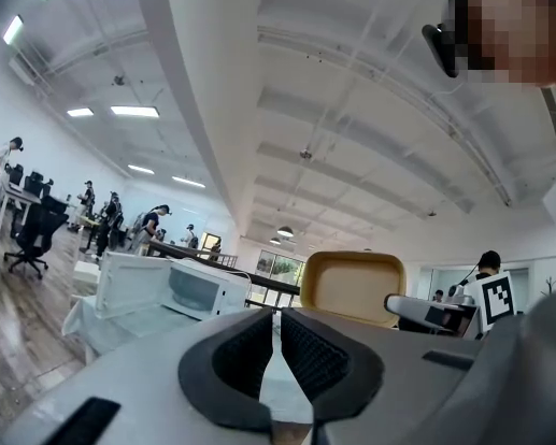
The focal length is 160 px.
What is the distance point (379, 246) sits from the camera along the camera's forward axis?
18.781ft

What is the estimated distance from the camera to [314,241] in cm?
668.4

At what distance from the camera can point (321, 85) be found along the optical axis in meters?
1.973

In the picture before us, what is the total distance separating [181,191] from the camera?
5.624 metres

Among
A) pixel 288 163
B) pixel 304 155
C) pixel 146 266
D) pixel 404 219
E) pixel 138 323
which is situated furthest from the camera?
pixel 404 219

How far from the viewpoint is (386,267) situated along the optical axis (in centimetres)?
21.7

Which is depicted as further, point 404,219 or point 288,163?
point 404,219

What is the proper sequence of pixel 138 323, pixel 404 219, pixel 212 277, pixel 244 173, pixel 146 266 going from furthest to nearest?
pixel 404 219 > pixel 244 173 > pixel 212 277 > pixel 146 266 > pixel 138 323

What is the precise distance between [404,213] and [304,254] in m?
3.997

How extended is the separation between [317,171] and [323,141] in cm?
90.3

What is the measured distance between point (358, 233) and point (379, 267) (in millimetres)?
6636

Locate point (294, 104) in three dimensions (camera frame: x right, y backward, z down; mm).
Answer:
(280, -2429, -2021)

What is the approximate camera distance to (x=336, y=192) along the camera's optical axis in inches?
192.49

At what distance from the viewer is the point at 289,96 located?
7.553 ft

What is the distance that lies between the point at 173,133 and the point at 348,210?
19.748 ft

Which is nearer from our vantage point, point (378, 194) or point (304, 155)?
point (304, 155)

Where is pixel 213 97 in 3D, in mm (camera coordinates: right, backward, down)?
(-610, -1269, -1205)

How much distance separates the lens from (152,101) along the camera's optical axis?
2.637 m

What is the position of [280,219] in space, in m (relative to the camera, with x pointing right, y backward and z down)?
(0.090, -6.655, -0.113)

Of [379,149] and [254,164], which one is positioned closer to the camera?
[379,149]

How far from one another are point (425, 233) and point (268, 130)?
5.562 metres

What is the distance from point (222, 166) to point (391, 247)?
19.950ft

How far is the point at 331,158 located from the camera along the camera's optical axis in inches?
141.76
